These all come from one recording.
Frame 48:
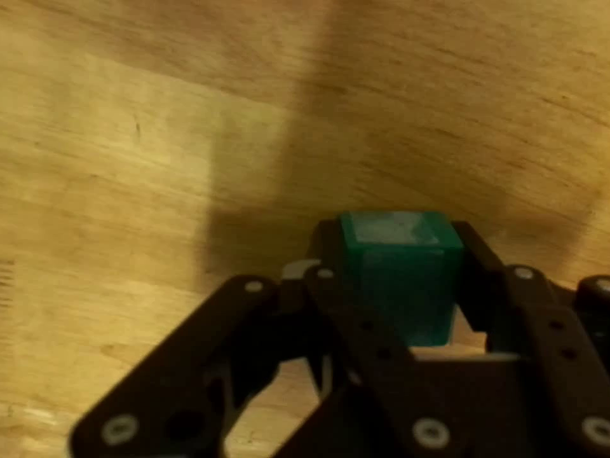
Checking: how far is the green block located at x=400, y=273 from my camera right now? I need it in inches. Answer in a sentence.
The camera is separated from the green block located at x=400, y=273 by 5.7 inches.

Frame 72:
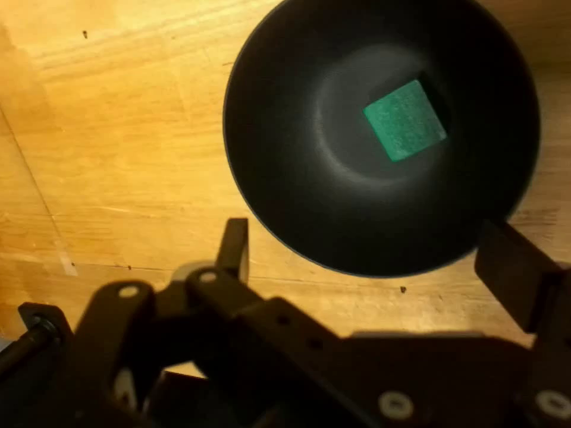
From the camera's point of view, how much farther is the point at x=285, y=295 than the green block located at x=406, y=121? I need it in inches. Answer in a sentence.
The difference in camera distance, the point at x=285, y=295 minus the green block located at x=406, y=121, is 5.1 inches.

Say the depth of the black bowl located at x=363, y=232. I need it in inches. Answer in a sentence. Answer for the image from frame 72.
From the lens, the black bowl located at x=363, y=232 is about 11.6 inches away.

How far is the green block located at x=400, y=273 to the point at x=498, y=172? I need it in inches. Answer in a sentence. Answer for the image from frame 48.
The 3D distance between the green block located at x=400, y=273 and the point at x=498, y=172 comes to 2.1 inches.

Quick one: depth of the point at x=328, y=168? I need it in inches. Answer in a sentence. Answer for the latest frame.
The point at x=328, y=168 lies at roughly 12.4 inches from the camera.

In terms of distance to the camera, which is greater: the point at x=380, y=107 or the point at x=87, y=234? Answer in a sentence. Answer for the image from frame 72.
Of the two, the point at x=380, y=107 and the point at x=87, y=234, the farther is the point at x=87, y=234.

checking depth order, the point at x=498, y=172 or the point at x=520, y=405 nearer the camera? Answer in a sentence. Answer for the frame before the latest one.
For the point at x=498, y=172 versus the point at x=520, y=405, closer to the camera is the point at x=520, y=405.

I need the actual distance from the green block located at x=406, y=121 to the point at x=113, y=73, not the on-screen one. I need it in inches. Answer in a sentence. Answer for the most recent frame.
Measured point to point, the green block located at x=406, y=121 and the point at x=113, y=73 are 10.2 inches apart.

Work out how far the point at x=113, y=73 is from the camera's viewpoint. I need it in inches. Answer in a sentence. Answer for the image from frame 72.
From the lens, the point at x=113, y=73 is about 15.0 inches away.

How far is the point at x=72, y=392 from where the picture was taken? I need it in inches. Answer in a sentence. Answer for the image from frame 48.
The distance from the camera to the point at x=72, y=392 comes out to 8.0 inches.

